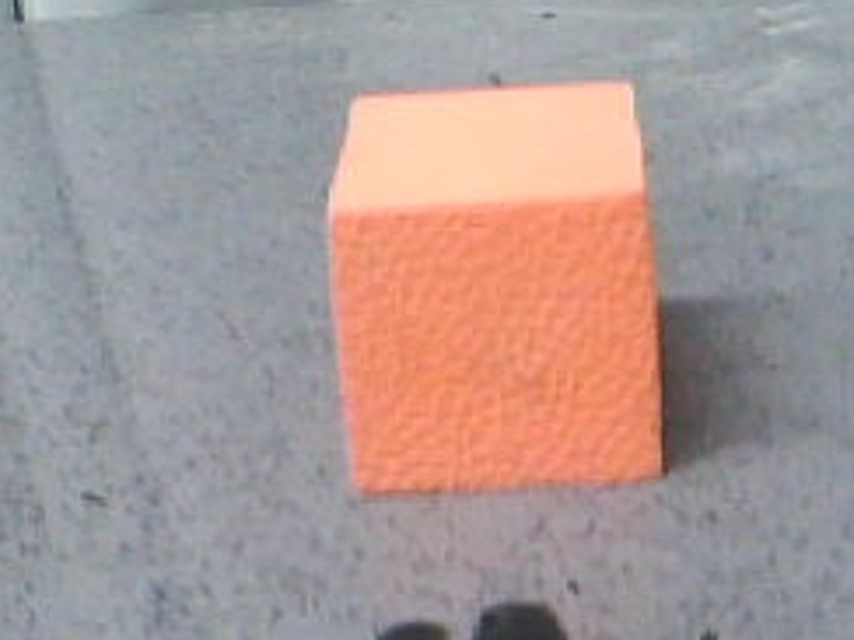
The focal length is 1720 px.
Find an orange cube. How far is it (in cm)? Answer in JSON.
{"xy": [491, 211], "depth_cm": 31.0}
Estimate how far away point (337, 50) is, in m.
0.619
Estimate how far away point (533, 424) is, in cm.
32.9
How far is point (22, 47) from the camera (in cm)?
64.4
